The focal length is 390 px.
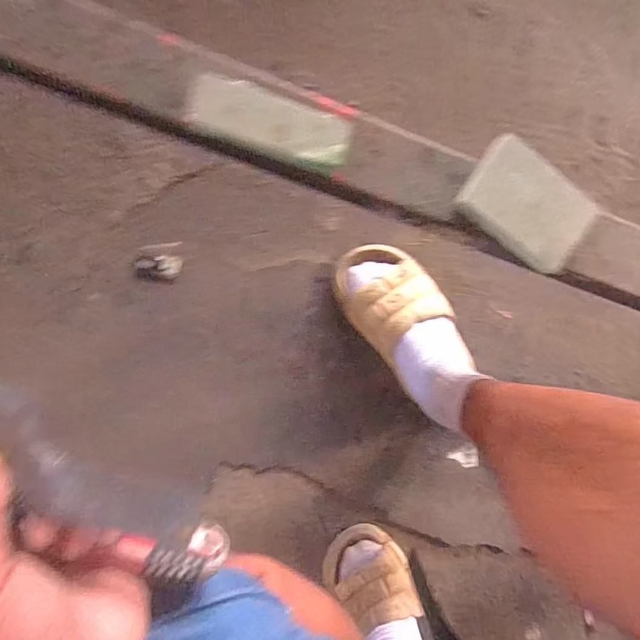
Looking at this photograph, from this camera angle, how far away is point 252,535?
53.7 centimetres

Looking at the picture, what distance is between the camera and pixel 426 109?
508mm

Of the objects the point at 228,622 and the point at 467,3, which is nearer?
the point at 228,622

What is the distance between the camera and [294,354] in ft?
1.787

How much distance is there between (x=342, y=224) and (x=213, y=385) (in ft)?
0.907

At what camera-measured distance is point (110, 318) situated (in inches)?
19.58

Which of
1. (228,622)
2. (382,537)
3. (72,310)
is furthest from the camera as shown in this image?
(382,537)

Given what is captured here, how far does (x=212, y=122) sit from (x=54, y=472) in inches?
9.73

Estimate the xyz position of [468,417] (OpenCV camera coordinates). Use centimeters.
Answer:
(14.3, 9.4, 37.7)

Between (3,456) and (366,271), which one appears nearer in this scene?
(3,456)

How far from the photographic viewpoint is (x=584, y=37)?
52.2 centimetres

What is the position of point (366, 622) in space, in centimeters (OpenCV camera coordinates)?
(6.1, 39.1, 50.8)

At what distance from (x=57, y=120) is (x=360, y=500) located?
0.622 m

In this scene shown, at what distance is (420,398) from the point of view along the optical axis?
463 mm

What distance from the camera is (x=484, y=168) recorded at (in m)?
0.318

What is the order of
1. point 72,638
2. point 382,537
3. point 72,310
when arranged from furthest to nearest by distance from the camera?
point 382,537 > point 72,310 > point 72,638

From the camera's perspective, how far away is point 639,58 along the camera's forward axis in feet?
1.735

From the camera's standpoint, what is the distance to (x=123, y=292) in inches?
19.66

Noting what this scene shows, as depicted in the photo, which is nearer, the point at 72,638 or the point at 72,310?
the point at 72,638

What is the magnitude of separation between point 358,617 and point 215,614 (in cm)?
35.5

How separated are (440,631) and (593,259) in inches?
13.99

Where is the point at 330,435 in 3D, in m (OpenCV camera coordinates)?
(0.015, 0.161, 0.545)

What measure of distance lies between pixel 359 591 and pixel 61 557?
1.491ft
